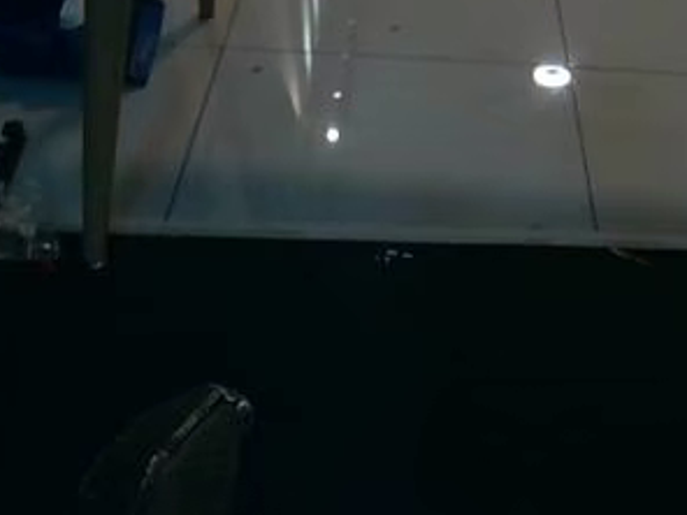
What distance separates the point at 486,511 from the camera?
2.915 feet

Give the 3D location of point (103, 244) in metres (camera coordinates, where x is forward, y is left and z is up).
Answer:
(1.134, 0.273, 0.013)

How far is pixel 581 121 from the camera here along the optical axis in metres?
1.353

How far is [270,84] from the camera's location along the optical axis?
4.669 feet

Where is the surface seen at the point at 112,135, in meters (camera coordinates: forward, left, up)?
(1.049, 0.242, 0.127)

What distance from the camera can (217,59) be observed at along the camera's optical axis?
1.474 m

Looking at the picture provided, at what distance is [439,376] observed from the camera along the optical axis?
1008 mm

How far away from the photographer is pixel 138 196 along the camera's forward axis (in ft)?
4.084

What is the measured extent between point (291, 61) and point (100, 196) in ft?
1.578

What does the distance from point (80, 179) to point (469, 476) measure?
2.152ft

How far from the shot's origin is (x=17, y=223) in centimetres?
119.1

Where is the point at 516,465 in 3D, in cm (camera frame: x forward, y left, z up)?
(92.3, -17.1, -20.7)

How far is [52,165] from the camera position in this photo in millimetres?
1288

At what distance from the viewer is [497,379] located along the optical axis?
1003 mm

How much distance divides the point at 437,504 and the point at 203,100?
73.4 centimetres
